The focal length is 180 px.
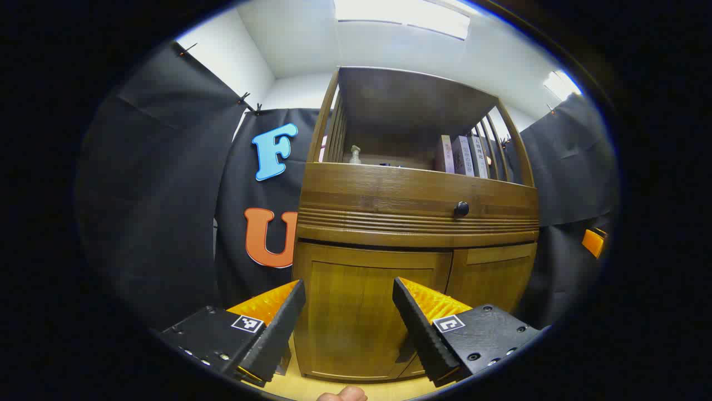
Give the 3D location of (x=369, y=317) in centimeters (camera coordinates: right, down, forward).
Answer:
(2.5, 22.0, 24.1)

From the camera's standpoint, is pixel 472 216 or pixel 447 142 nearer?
pixel 472 216

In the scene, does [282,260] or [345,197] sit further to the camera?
[282,260]

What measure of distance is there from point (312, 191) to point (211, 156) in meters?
0.616

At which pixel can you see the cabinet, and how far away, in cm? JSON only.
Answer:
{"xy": [414, 223], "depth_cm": 25.6}

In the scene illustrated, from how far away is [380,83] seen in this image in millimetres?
463

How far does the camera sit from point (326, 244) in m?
0.253

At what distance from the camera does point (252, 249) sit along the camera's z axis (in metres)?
0.645

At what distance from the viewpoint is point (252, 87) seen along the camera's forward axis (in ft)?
3.823

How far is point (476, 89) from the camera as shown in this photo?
0.384 meters

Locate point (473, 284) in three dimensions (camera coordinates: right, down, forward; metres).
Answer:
(0.221, 0.173, 0.244)

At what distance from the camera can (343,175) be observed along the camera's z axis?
27.6 cm

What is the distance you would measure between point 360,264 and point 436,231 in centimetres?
13.0

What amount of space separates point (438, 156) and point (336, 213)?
21.12 inches

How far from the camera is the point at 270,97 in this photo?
142.6 cm

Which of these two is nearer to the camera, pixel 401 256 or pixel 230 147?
pixel 401 256

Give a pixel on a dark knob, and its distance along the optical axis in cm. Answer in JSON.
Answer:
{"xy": [461, 209], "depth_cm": 24.9}

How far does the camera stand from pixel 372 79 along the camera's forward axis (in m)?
0.445

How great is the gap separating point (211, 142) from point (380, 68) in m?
0.709
